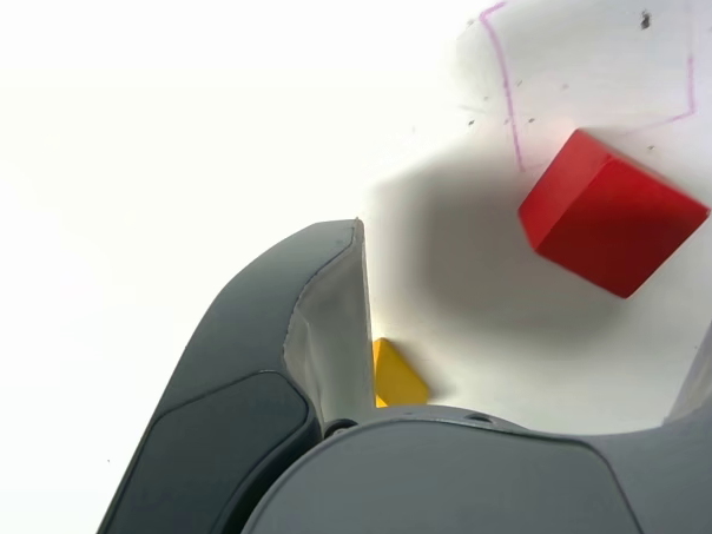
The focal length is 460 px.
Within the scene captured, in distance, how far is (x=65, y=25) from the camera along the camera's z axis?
0.623 feet

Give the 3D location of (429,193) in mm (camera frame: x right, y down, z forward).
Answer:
(32, -32, 199)

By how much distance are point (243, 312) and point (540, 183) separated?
0.468 ft

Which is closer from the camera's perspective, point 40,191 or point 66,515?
point 40,191

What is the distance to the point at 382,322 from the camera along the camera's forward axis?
234 millimetres

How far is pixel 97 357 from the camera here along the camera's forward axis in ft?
0.92

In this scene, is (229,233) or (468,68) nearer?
(468,68)

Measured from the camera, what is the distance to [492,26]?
0.545 feet

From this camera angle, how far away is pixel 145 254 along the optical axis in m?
0.24

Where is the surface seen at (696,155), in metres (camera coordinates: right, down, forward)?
(0.131, -0.043, 0.175)

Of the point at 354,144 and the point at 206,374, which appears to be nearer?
the point at 206,374

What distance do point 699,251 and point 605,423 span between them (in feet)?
0.34

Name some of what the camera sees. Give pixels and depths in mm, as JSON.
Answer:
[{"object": "red cube", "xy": [610, 212], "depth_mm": 151}, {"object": "yellow cube", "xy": [396, 376], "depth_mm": 232}]

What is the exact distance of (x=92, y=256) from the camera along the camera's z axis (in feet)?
0.80

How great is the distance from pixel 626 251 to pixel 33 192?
268 millimetres

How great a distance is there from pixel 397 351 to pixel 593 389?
0.10 meters

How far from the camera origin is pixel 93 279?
0.25 metres

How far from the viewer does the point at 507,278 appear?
21.2cm
